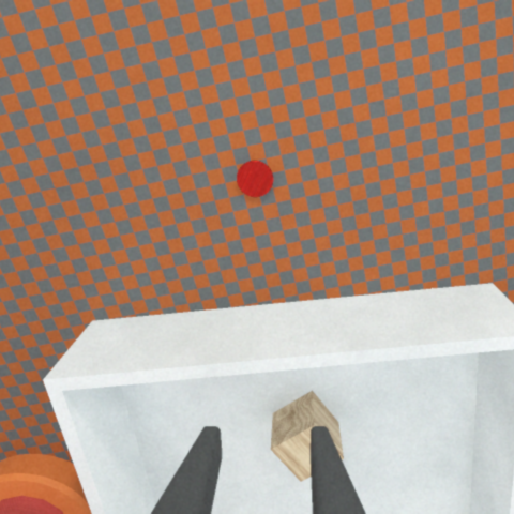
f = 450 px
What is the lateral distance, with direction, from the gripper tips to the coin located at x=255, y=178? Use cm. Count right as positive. -1.3
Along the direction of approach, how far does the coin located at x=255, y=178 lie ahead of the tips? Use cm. 14.1
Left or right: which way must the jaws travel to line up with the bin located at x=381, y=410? right
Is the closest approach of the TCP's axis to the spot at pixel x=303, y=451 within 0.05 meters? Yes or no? no
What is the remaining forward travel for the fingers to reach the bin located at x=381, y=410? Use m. 0.137
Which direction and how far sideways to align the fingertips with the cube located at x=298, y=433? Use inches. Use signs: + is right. +0.4
